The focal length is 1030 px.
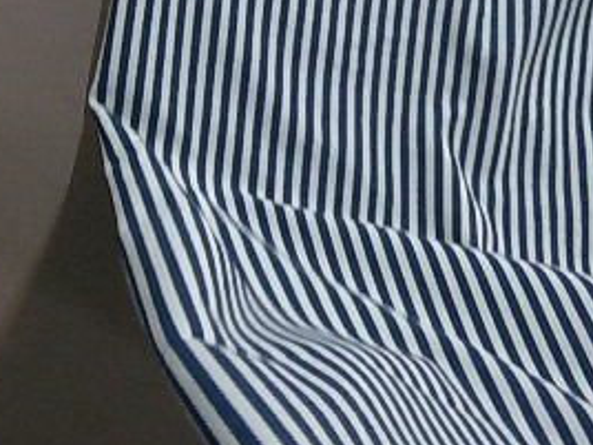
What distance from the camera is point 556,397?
1.094 feet

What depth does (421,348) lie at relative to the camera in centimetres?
34.2

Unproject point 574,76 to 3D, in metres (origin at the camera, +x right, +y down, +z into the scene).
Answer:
(0.106, -0.056, 0.390)

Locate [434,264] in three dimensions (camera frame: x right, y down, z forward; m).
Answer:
(0.048, 0.014, 0.359)

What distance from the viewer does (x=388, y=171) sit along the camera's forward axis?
0.361m

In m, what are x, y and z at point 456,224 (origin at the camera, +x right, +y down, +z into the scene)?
(0.057, 0.001, 0.367)

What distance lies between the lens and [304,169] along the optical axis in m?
0.352

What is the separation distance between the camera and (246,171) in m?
0.348

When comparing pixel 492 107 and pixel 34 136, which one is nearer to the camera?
pixel 34 136

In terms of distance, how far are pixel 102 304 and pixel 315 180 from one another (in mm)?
83

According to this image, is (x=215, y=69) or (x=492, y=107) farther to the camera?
(x=492, y=107)

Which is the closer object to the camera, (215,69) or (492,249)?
(215,69)

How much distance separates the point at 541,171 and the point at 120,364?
165 millimetres

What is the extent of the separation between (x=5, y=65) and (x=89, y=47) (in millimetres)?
28

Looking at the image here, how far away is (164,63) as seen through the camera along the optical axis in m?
0.345

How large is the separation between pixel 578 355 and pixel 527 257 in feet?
0.129

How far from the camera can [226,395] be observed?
25.9 centimetres

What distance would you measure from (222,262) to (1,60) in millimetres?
101

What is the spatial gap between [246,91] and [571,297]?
136mm

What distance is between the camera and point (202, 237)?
0.329m

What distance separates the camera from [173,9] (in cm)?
34.6
